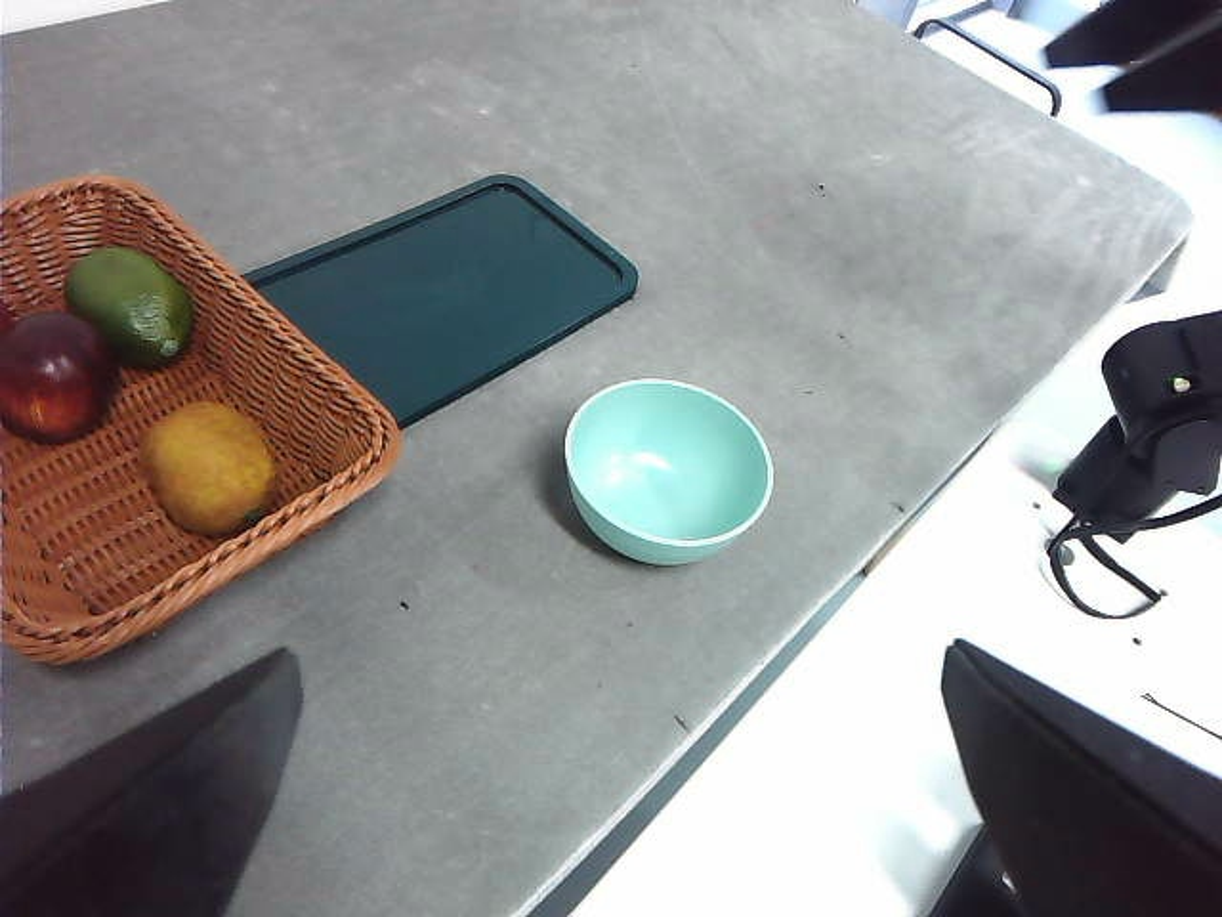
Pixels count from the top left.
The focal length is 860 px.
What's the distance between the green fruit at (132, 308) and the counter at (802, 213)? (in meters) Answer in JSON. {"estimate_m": 0.528}
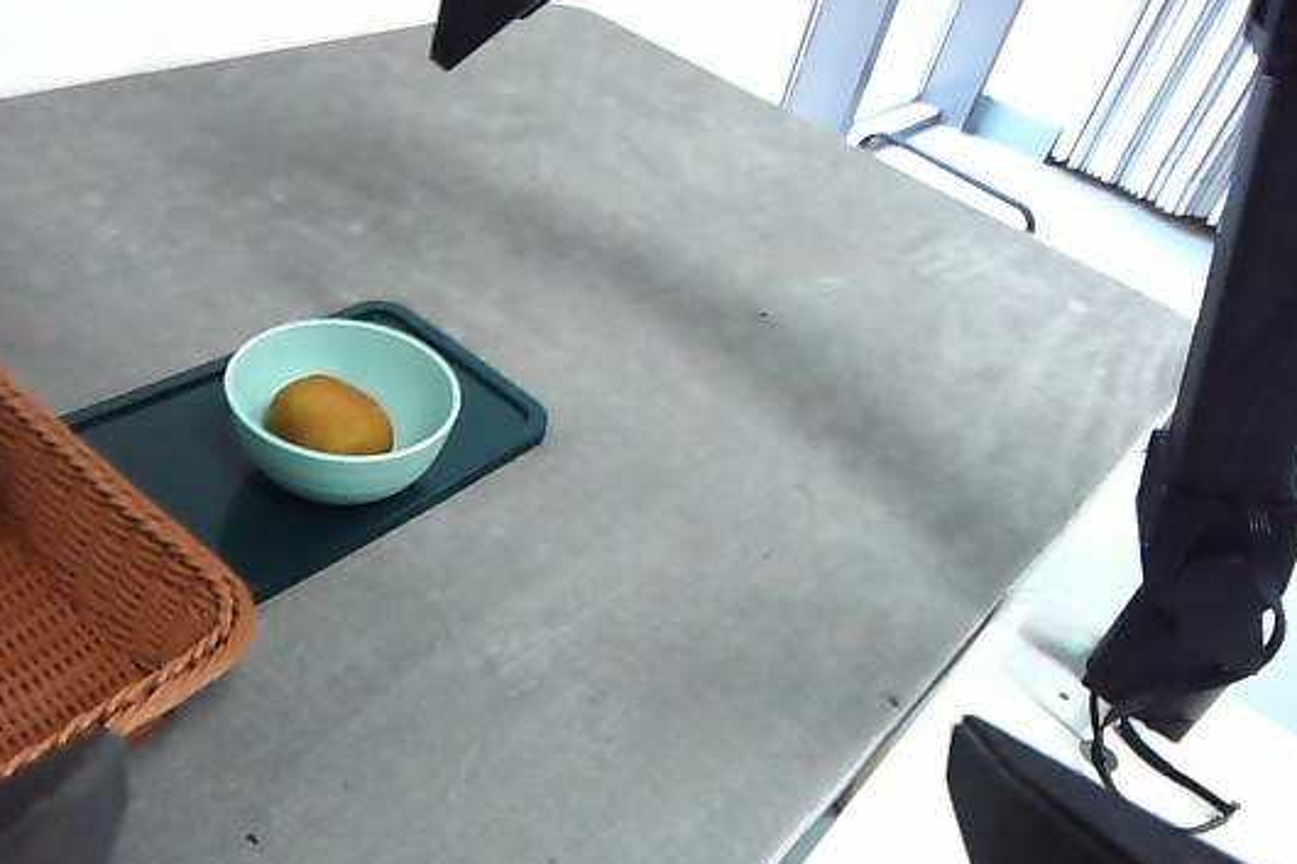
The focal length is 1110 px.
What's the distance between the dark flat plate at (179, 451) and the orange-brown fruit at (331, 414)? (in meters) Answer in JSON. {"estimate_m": 0.093}
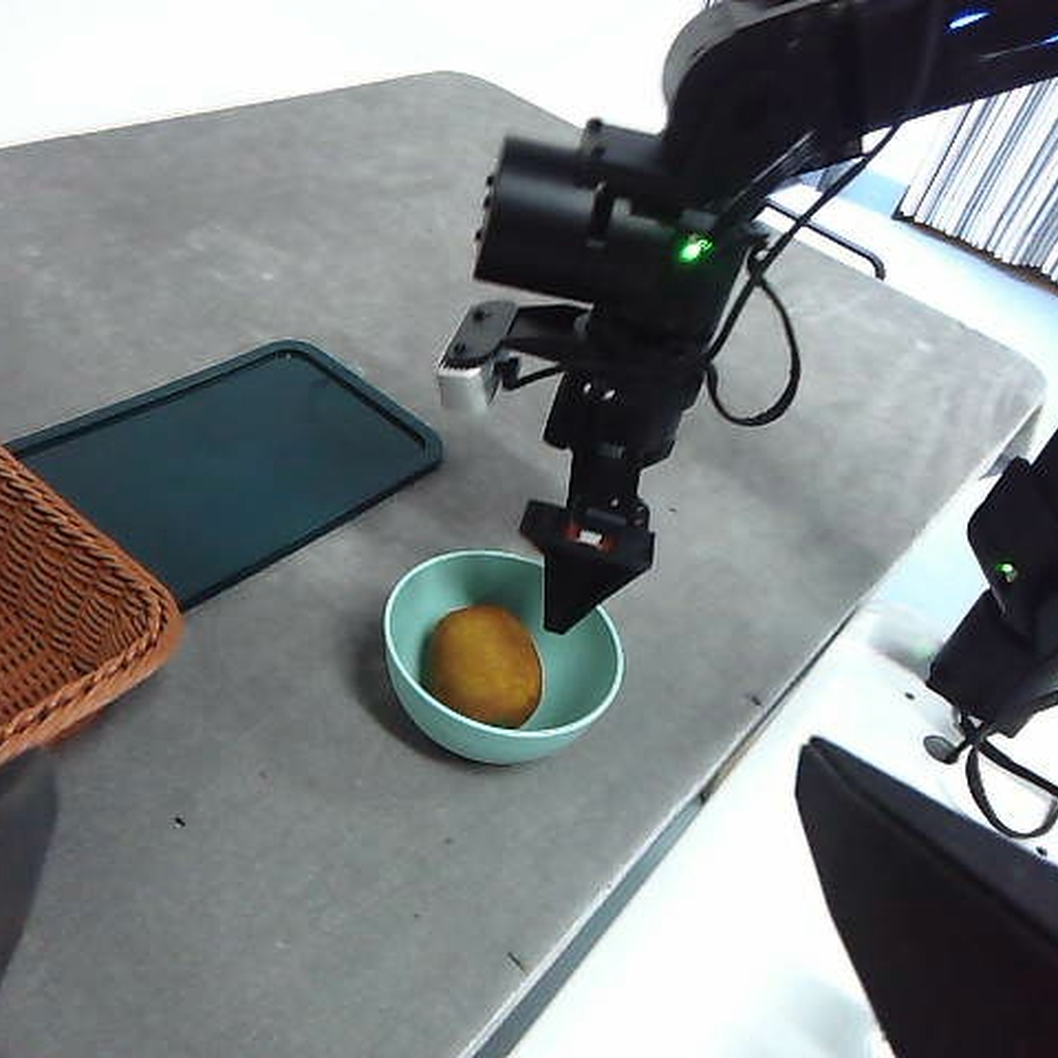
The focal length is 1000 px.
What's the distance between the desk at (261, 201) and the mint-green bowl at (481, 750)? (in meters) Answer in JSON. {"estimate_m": 0.612}
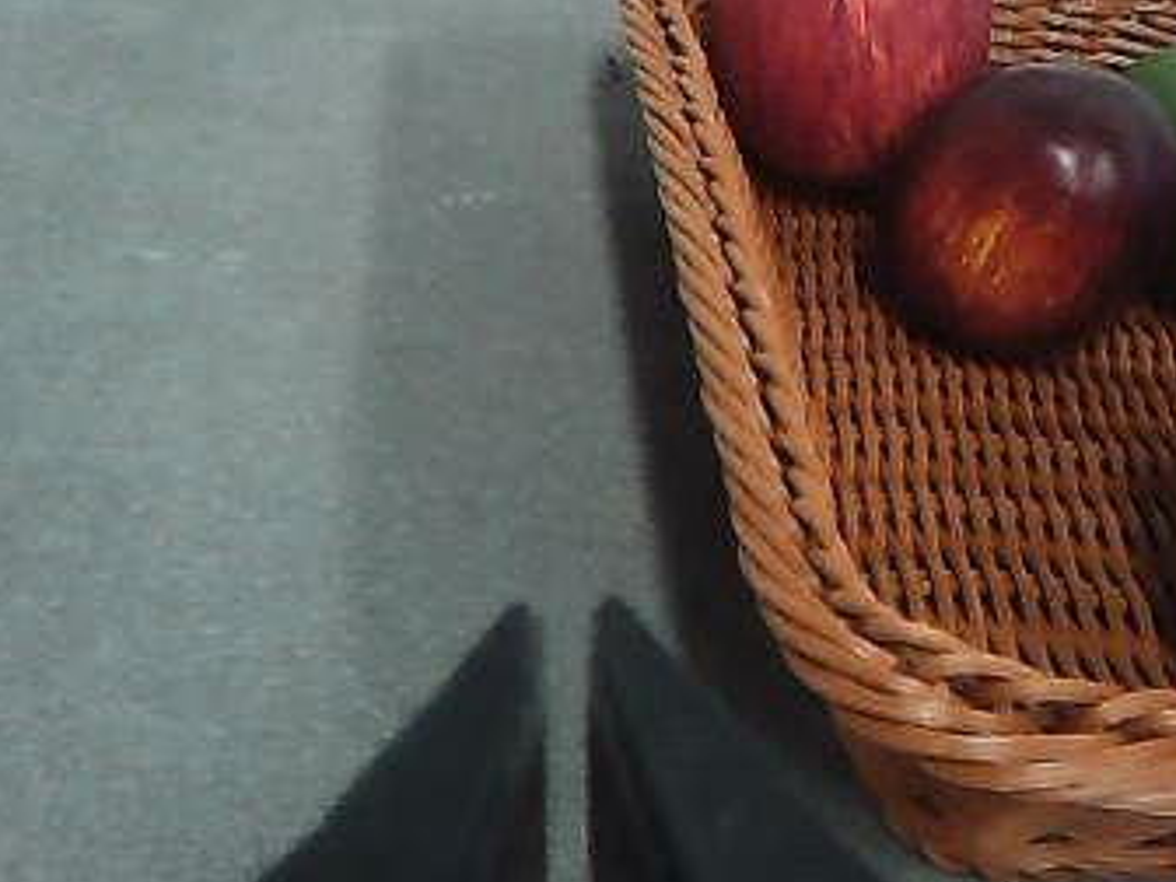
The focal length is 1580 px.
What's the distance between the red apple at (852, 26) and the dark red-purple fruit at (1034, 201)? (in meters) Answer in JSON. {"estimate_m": 0.065}
